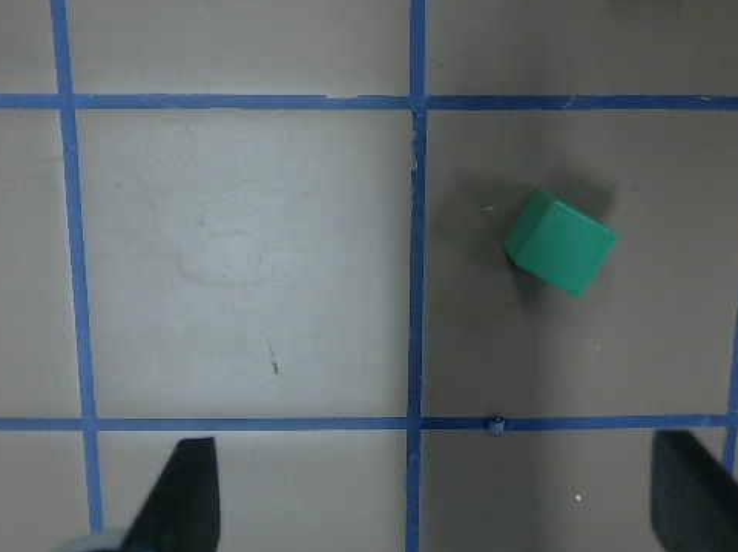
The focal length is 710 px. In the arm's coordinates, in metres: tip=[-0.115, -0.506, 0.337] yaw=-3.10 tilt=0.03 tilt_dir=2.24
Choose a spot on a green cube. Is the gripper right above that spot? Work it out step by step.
Green cube: at (556, 241)
Going straight down, the gripper lands at: (385, 207)
Gap right in the image: about 0.106 m
Gap up in the image: about -0.015 m
Image right, in the arm's axes = (cos(yaw), sin(yaw)) = (cos(-3.10), sin(-3.10)) = (-0.999, -0.042)
Image up, in the arm's axes = (-sin(yaw), cos(yaw)) = (0.042, -0.999)
Move = gap right * image right + gap up * image up = 0.106 * (-0.999, -0.042) + (-0.015) * (0.042, -0.999) = (-0.107, 0.011) m
New position = tip + move = (-0.115, -0.506) + (-0.107, 0.011) = (-0.222, -0.495) m
Length of the move = sqrt((-0.107)^2 + 0.011^2) = 0.108 m
Lined up (within 0.02 m)? 0.108 >= 0.02, so no
